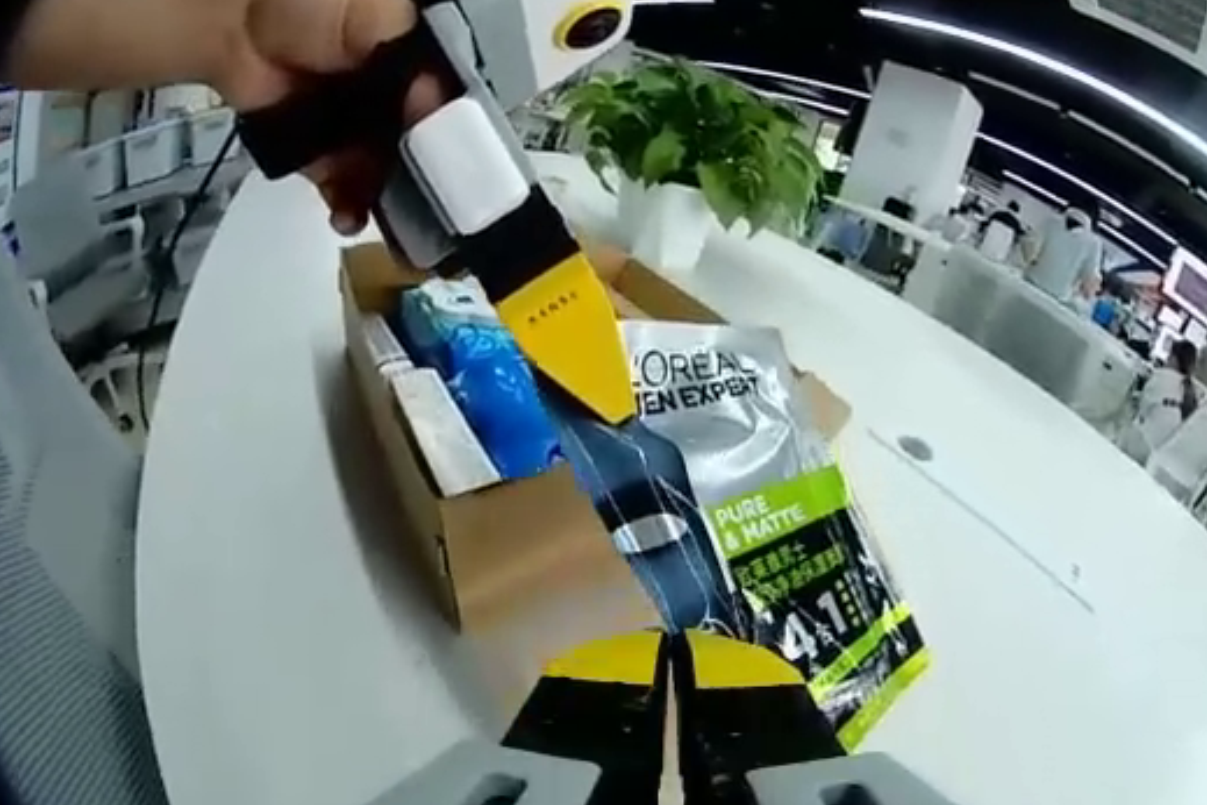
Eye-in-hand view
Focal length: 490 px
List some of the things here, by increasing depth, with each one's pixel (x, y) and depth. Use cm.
1. brown cardboard box: [531, 559], 19.3 cm
2. white box: [456, 464], 19.7 cm
3. blue plastic package: [450, 326], 30.2 cm
4. green potted plant: [689, 147], 56.8 cm

